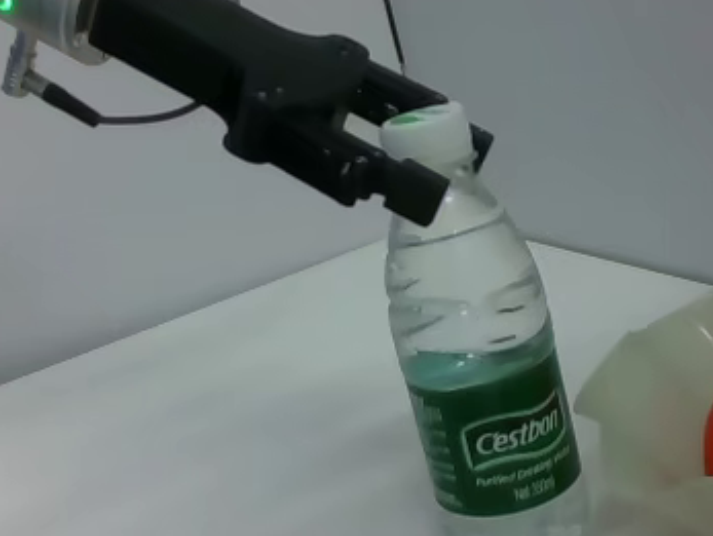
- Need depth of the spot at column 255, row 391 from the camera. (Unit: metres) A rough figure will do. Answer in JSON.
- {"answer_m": 0.74}
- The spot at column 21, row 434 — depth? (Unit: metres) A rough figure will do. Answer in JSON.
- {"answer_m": 0.77}
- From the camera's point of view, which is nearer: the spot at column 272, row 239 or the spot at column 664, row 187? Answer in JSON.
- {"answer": "spot at column 664, row 187"}
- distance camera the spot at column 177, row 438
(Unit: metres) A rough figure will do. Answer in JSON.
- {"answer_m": 0.70}
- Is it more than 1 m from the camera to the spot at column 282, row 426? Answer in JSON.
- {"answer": false}
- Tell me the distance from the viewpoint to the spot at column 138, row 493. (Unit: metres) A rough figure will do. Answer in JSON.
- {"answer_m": 0.64}
